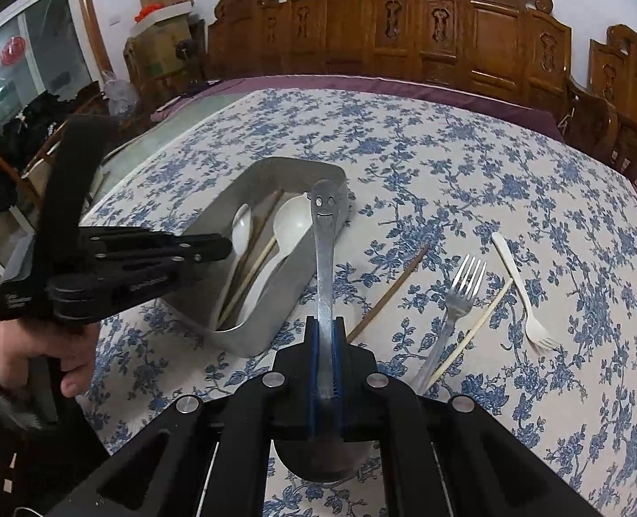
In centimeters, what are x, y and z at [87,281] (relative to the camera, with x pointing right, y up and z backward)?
(-11.3, -1.1, -9.9)

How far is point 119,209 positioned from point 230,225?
0.30 m

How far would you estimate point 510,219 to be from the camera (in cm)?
27.7

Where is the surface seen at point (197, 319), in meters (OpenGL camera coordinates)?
(-0.117, -0.059, -0.244)

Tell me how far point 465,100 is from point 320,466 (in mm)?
1133

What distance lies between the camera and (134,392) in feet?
0.67

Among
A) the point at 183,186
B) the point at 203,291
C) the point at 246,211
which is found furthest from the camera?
the point at 183,186

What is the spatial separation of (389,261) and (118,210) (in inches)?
19.09

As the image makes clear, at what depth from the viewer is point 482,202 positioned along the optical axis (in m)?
0.30

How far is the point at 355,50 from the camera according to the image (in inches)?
41.22

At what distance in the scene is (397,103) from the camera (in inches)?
20.89

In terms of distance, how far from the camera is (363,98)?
567mm

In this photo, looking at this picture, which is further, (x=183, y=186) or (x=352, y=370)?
(x=183, y=186)

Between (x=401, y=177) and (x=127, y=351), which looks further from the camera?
(x=401, y=177)

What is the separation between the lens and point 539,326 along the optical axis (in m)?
0.19

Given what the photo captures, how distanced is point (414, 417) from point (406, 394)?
0.036 feet

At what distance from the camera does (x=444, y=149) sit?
15.25 inches

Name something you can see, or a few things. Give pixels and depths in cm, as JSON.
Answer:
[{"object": "white plastic fork", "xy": [523, 296], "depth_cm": 20.8}, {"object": "metal spoon", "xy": [324, 270], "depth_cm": 13.8}, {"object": "metal tray", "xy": [254, 337], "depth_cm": 20.4}]
